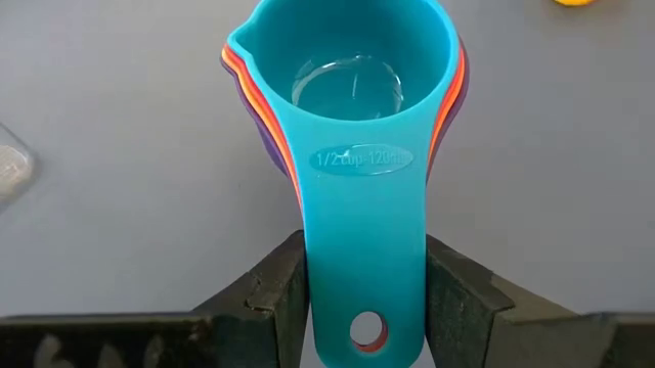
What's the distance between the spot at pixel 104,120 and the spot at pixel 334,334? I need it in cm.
20.9cm.
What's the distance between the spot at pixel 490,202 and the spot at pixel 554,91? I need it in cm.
12.3cm.
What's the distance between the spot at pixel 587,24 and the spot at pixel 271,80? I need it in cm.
33.3cm.
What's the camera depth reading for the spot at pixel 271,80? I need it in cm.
10.5cm.
